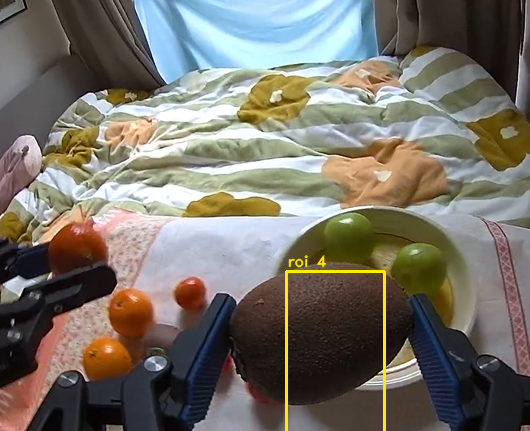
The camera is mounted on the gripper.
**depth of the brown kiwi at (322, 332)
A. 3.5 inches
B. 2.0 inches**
A. 3.5 inches

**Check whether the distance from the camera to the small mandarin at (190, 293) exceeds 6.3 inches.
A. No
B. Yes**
B. Yes

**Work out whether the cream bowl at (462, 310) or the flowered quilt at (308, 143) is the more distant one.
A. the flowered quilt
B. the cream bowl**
A. the flowered quilt

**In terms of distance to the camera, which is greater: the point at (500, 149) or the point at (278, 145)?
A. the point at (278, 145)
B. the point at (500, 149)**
A. the point at (278, 145)

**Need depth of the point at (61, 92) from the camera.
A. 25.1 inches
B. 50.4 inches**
B. 50.4 inches

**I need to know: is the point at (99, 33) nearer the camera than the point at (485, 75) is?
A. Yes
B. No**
B. No

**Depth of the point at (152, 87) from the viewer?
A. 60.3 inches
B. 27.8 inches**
A. 60.3 inches

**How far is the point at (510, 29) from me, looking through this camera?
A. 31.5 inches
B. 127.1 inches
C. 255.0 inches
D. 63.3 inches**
A. 31.5 inches

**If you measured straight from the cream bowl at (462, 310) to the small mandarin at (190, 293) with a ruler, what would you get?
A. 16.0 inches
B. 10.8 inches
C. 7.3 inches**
B. 10.8 inches

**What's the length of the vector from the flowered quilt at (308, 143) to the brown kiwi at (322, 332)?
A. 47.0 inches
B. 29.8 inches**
B. 29.8 inches

